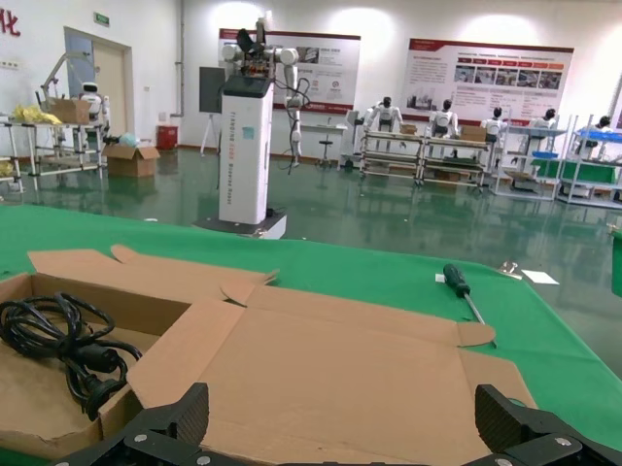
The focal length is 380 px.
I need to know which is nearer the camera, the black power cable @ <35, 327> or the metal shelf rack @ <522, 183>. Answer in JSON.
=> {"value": "black power cable"}
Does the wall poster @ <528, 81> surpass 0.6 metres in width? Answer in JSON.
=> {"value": true}
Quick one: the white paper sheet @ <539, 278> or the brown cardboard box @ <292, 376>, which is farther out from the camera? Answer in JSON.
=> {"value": "white paper sheet"}
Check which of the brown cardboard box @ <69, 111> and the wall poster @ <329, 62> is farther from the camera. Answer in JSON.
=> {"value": "wall poster"}
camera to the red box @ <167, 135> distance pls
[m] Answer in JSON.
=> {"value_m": 6.79}
